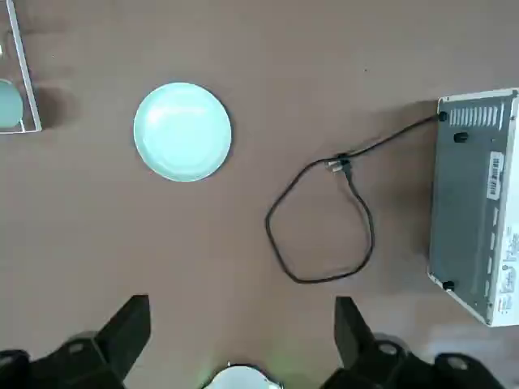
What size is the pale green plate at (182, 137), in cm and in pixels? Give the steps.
Actual size ≈ 18.5 cm
Edges: (182, 83), (182, 181)
Size in the image = 181 - 83 = 98 px
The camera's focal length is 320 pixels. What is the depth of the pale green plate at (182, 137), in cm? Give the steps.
Depth = focal length * actual size / size in the image = 320 * 18.5 / 98 = 60.4 cm
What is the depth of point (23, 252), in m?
0.671
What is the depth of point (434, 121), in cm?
61.3
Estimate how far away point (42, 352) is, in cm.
73.2
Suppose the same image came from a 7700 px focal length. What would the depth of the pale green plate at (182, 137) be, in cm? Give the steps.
Depth = focal length * actual size / size in the image = 7700 * 18.5 / 98 = 1453.6 cm
